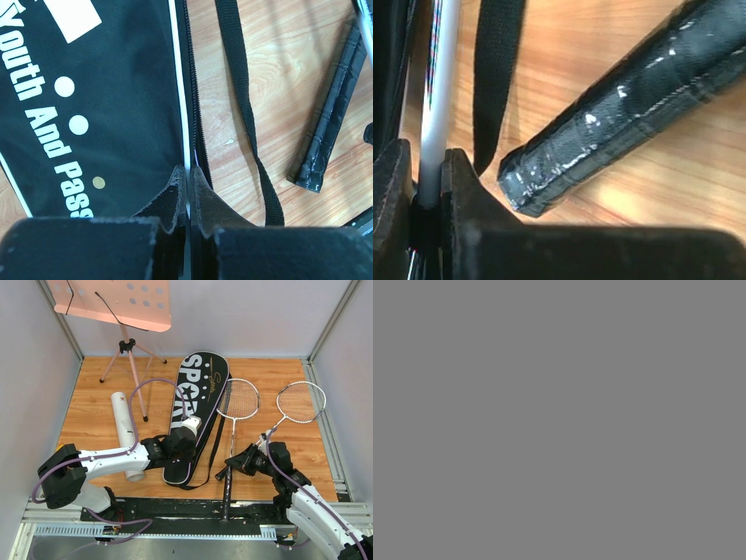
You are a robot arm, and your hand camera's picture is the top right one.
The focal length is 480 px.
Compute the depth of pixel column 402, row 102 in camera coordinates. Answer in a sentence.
Pixel column 402, row 102 has a depth from the camera of 279 mm.

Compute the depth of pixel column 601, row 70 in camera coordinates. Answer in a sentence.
Pixel column 601, row 70 has a depth from the camera of 182 mm.

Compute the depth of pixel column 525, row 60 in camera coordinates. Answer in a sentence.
Pixel column 525, row 60 has a depth from the camera of 214 mm.

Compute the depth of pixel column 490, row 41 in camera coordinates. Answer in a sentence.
Pixel column 490, row 41 has a depth from the camera of 223 mm.

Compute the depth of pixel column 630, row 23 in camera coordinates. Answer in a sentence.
Pixel column 630, row 23 has a depth from the camera of 166 mm.

